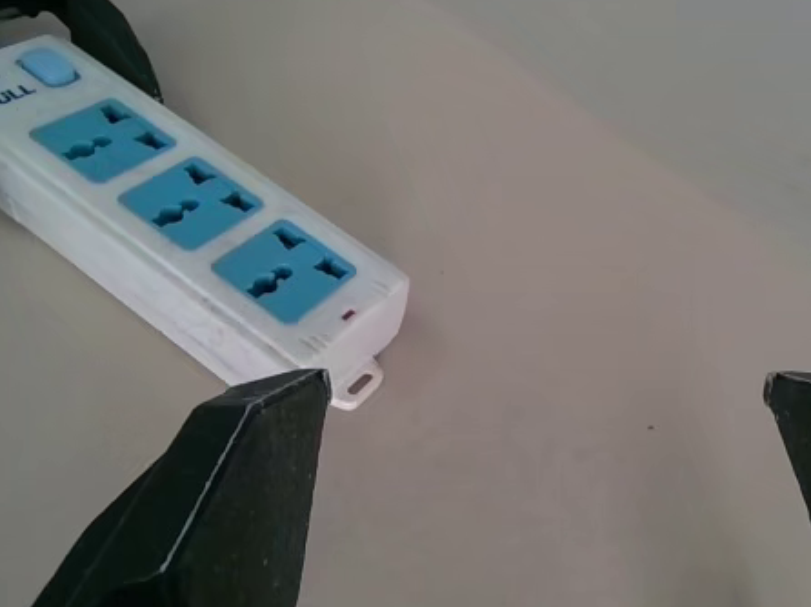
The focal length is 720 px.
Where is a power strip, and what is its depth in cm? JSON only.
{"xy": [200, 244], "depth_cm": 22.3}
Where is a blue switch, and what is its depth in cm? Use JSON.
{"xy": [48, 66], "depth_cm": 25.1}
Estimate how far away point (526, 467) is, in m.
0.255
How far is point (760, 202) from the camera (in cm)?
39.0
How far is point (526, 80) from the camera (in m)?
0.392
